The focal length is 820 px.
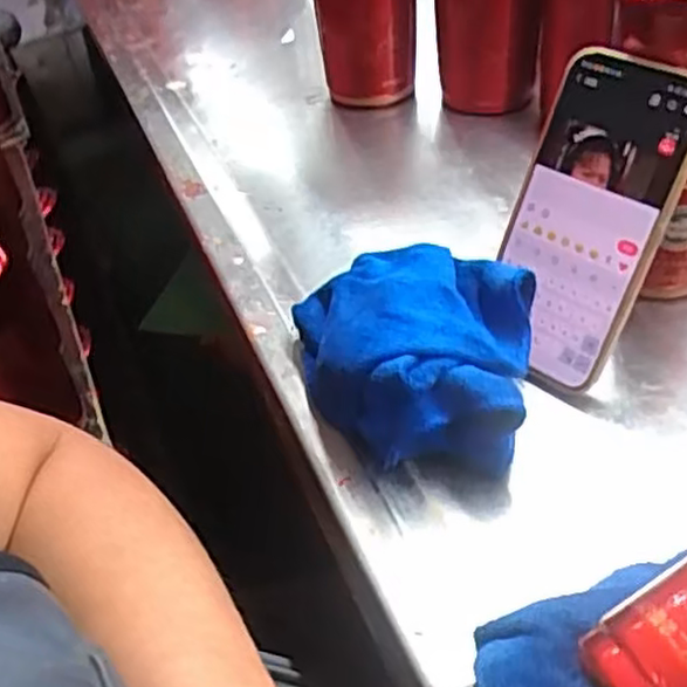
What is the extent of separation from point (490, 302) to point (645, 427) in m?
0.101

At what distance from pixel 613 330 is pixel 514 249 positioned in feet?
0.229

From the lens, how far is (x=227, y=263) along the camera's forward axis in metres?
0.534

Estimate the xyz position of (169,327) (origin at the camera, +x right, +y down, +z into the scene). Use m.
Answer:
(-0.190, -0.017, 0.902)

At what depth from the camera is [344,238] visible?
21.44 inches

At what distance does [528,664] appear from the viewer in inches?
10.79

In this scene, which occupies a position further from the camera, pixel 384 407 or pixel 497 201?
pixel 497 201

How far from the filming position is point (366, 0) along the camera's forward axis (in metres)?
0.627

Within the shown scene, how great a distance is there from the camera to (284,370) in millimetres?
457

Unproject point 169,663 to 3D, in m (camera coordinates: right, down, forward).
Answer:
(-0.053, 0.097, 0.248)

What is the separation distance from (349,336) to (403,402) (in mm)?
52

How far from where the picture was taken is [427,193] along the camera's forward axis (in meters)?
0.586

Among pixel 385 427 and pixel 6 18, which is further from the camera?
pixel 6 18

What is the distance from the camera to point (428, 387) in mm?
377

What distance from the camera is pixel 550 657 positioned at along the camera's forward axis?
10.72 inches

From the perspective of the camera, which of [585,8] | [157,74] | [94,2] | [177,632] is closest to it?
[177,632]

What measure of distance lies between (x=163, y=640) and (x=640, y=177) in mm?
294

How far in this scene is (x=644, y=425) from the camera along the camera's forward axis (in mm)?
417

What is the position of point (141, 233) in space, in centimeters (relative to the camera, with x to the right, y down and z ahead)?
(-34.3, -18.6, 140.9)

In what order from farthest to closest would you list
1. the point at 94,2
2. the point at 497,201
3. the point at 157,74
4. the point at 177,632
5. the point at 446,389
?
the point at 94,2, the point at 157,74, the point at 497,201, the point at 446,389, the point at 177,632

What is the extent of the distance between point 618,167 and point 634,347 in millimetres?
102

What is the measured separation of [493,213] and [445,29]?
26.1 centimetres

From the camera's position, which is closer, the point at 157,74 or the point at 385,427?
the point at 385,427
